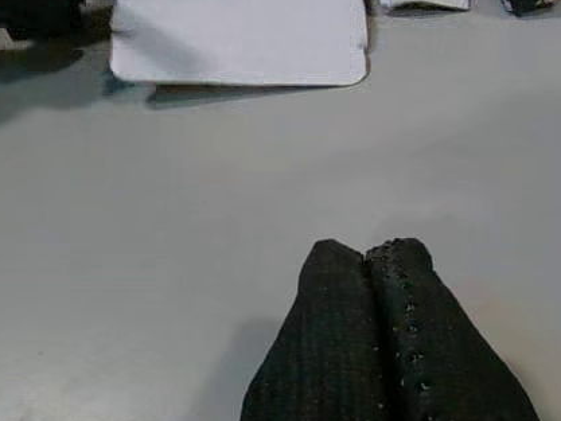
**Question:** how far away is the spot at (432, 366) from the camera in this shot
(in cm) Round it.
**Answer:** 6 cm

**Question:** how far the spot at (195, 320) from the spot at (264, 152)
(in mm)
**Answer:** 62 mm

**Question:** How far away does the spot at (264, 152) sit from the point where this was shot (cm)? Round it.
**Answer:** 18 cm

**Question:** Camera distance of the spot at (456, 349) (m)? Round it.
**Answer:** 0.07 m

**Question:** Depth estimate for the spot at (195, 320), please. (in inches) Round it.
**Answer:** 6 in

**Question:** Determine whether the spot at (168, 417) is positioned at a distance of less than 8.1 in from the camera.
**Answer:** yes

